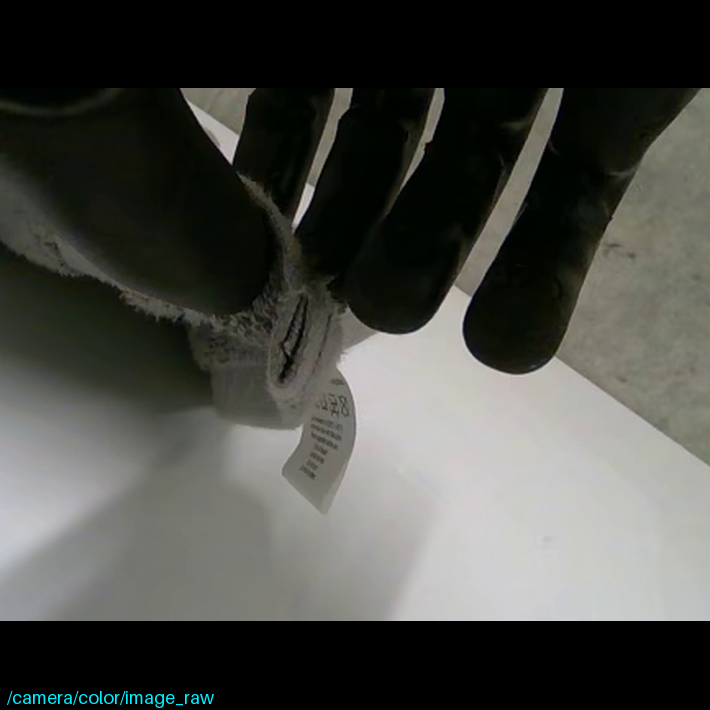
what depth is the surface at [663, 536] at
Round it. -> The picture puts the surface at [663, 536] at a depth of 0.40 m.
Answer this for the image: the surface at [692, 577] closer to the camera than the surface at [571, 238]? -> nope
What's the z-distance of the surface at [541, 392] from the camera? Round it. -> The estimated depth of the surface at [541, 392] from the camera is 0.50 m.
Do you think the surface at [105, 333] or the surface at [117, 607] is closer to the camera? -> From the camera's viewpoint, the closer of the surface at [105, 333] and the surface at [117, 607] is the surface at [117, 607].
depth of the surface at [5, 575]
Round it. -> The picture puts the surface at [5, 575] at a depth of 0.15 m.
